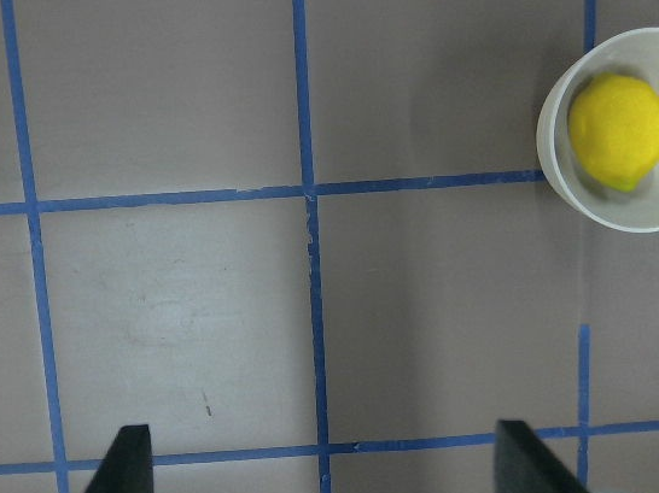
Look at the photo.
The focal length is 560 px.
The arm's lateral step to align the jaws with the yellow lemon is 24.2 cm to the right.
Relative to the camera, the yellow lemon sits at a depth of 42.2 cm.
In the wrist camera image, pointing straight at the yellow lemon requires the gripper to move up.
